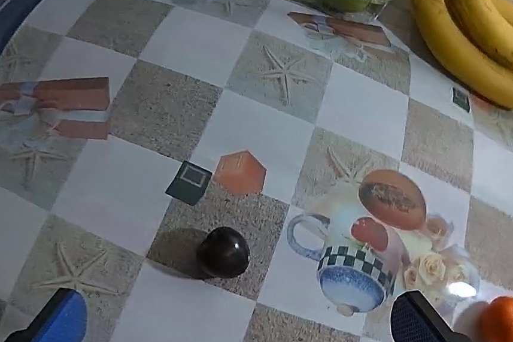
Q1. If you stood in front of the camera looking at it, would the loose orange tangerine seen at column 503, row 322 be on your right?
A1. no

Q2. If the small round black fruit seen at column 222, row 251 were moved slightly leftward in the frame, would it get farther from the loose orange tangerine seen at column 503, row 322 in the image?
A2. yes

